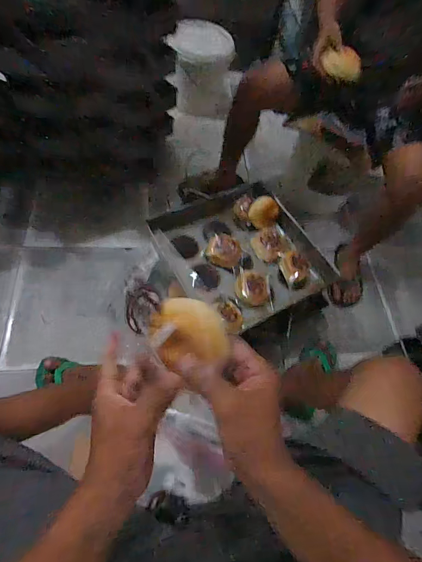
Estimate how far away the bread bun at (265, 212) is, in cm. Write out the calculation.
Edge pixels: (263, 195), (263, 228)
Physical span ≈ 10.1 cm
Span in pixels = 228 - 195 = 33 px
Focal length ≈ 340 px
Depth = focal length × physical span / span in pixels = 340 × 10.1 / 33 = 104.1 cm
